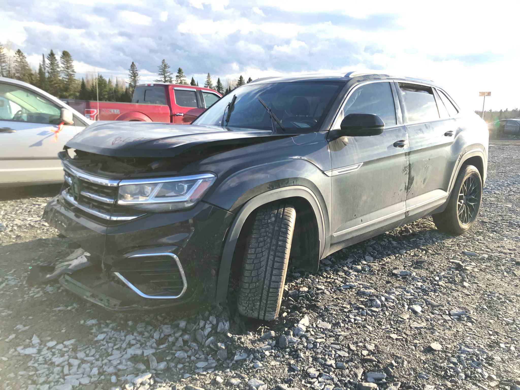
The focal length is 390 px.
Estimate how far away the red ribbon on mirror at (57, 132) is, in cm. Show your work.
Opposite edges: (63, 122), (54, 140)
Actual span ≈ 29.6 cm
Apparent span = sqrt((63 - 54)^2 + (140 - 122)^2) = 20 px
Distance from the camera = focal length * actual span / apparent span = 390 * 29.6 / 20 = 577.2 cm
